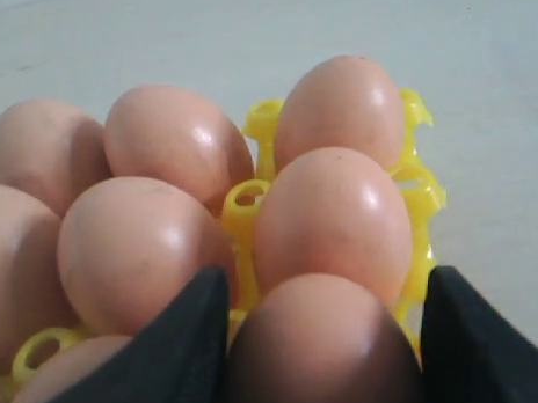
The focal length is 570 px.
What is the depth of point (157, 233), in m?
0.146
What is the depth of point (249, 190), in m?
0.184
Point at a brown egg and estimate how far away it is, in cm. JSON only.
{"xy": [322, 381], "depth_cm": 8.7}
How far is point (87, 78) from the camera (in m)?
0.349
